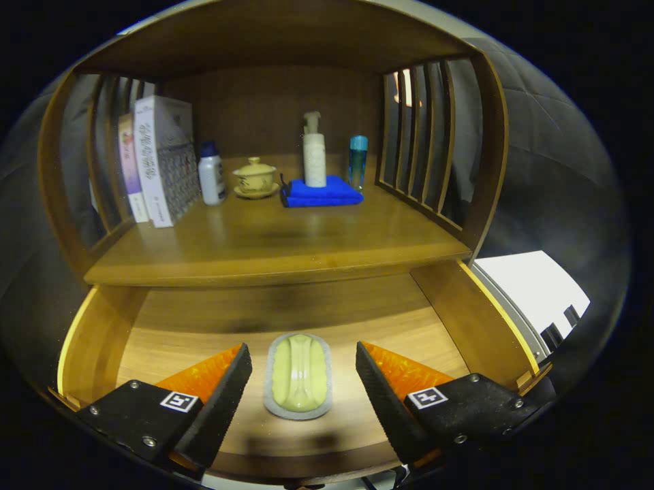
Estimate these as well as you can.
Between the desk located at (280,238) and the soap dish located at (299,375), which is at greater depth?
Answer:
The desk
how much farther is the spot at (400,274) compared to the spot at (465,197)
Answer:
~11.2 centimetres
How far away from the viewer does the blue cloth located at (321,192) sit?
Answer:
~38.2 centimetres
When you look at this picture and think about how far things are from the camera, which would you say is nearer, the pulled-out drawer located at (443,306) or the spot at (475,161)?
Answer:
The spot at (475,161)
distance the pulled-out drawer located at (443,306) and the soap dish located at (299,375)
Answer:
~23.7 centimetres
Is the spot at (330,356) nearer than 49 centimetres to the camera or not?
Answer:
Yes
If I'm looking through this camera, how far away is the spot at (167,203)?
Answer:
~26.6 centimetres
